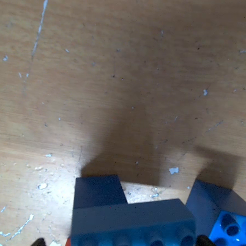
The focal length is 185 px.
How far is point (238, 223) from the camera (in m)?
0.109
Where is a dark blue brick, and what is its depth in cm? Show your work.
Position in the image: (96, 190)
Opposite edges: (74, 193), (122, 188)
Apparent span = sqrt((122 - 74)^2 + (193 - 188)^2) = 48 px
True span: about 3.1 cm
Distance from the camera = focal length * true span / apparent span = 185 * 3.1 / 48 = 11.9 cm
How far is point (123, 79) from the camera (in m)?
0.126
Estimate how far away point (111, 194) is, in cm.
11.4
